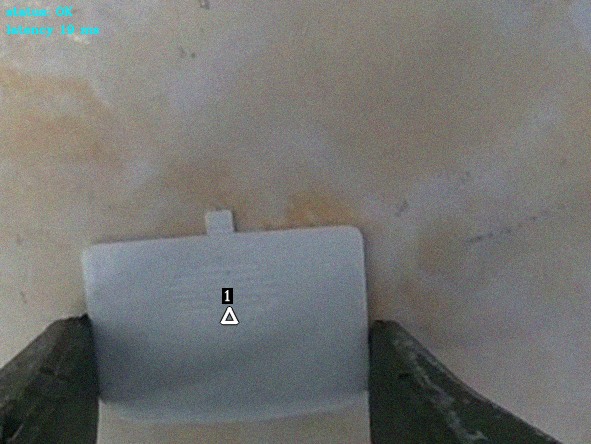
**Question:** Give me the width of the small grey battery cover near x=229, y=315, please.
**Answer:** About 49mm.

